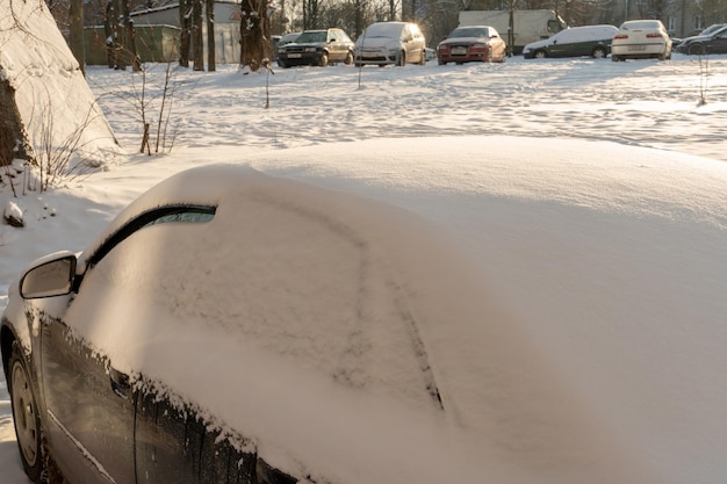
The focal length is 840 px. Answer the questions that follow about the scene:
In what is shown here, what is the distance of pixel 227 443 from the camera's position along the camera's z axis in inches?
69.1

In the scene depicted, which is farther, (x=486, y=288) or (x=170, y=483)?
(x=170, y=483)

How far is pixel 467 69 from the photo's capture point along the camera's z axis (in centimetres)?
2814

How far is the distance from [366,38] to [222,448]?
2931 cm

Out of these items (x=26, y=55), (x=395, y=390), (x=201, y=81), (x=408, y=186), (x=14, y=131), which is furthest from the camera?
(x=201, y=81)

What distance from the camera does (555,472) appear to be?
1.29m

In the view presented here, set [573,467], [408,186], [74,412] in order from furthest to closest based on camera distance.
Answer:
1. [74,412]
2. [408,186]
3. [573,467]

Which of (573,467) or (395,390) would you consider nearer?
(573,467)

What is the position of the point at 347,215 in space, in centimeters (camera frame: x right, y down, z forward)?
(-3, -6, 174)

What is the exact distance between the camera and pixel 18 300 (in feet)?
10.4

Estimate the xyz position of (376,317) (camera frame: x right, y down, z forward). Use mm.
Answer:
(26, 144, 1610)

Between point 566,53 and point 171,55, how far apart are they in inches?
1176

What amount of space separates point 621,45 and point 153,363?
31.0 meters

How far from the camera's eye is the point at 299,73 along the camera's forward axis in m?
27.3

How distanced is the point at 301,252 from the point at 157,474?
2.24 feet

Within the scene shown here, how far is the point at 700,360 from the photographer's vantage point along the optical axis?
54.2 inches

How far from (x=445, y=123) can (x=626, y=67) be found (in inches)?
622

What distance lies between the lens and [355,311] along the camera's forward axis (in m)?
1.65

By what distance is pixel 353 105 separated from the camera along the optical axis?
17.2m

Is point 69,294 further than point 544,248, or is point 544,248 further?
point 69,294

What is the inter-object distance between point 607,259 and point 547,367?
0.29 m

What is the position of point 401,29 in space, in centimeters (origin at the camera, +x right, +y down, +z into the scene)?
(134, -752, 2980)

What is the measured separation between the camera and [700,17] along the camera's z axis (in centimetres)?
7419
